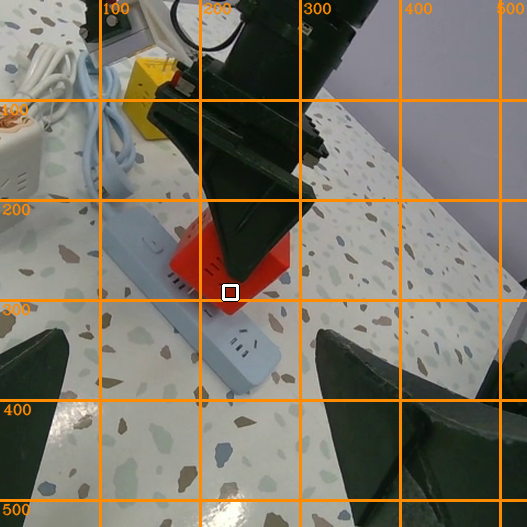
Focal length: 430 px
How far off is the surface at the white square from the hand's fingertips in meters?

0.148 metres.

